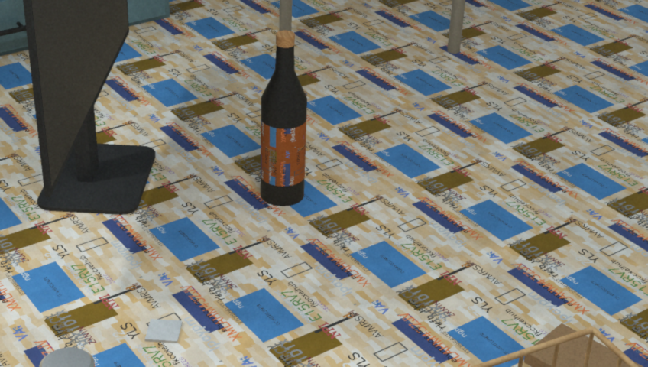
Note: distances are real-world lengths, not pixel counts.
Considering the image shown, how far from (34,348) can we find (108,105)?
73.2cm

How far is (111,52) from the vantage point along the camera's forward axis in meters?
1.957

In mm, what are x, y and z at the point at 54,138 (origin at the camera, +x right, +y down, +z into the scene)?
(-392, -66, 1607)

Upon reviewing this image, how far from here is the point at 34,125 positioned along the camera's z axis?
209.2 cm

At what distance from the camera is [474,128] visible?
2.147 m

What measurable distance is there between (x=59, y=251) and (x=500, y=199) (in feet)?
2.473

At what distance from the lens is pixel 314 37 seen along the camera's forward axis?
8.158 ft

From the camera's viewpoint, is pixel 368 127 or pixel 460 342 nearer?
pixel 460 342

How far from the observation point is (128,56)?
93.01 inches

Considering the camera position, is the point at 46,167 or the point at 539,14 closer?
the point at 46,167

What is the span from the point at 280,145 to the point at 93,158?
338 millimetres

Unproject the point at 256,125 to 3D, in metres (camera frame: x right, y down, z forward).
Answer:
(-0.130, -0.111, 2.122)

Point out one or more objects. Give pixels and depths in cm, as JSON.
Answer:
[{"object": "bottle", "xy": [283, 129], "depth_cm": 180.4}, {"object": "tile", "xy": [163, 330], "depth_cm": 158.2}]

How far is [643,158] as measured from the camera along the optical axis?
206.8 cm

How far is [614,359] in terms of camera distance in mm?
1539

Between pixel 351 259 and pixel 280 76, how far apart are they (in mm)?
315

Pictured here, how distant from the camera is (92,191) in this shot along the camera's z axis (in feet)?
6.171

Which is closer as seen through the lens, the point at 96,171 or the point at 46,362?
the point at 46,362
